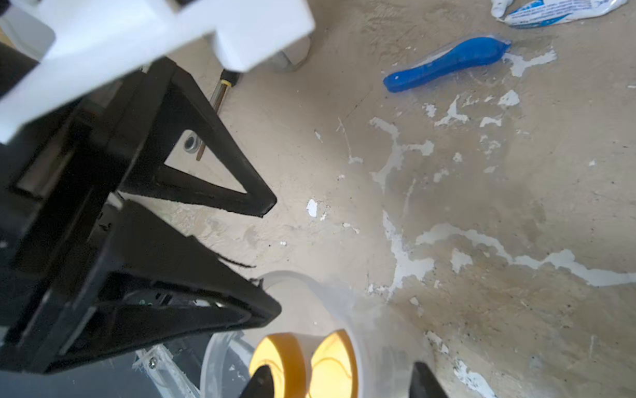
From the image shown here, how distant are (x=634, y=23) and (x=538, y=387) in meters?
0.25

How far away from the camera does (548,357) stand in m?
0.21

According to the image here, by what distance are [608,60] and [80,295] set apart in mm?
335

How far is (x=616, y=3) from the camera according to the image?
0.24m

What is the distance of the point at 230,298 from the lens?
13.5 centimetres

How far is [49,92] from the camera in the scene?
9.5 centimetres

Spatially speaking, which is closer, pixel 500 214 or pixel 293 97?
pixel 500 214

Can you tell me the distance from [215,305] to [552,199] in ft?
0.75

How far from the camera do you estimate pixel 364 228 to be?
303 millimetres

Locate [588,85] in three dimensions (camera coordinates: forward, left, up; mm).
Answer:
(244, -200, 78)

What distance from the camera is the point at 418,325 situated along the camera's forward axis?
25.8 centimetres

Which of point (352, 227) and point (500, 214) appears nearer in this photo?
point (500, 214)

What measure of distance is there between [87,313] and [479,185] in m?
0.25

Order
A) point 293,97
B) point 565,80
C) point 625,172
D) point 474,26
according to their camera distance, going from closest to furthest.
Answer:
point 625,172, point 565,80, point 474,26, point 293,97

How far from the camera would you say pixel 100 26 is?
88 mm

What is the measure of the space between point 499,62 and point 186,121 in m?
0.26

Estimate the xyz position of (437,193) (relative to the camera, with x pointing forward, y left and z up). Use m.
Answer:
(0.279, -0.097, 0.005)

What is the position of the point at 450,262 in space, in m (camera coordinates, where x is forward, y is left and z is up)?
(0.259, -0.100, -0.044)

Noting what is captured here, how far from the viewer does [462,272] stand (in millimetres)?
253

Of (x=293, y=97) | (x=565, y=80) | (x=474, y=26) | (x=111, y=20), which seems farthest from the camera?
(x=293, y=97)

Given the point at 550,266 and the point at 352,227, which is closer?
the point at 550,266

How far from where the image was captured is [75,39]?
90 mm

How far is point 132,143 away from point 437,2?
0.33m
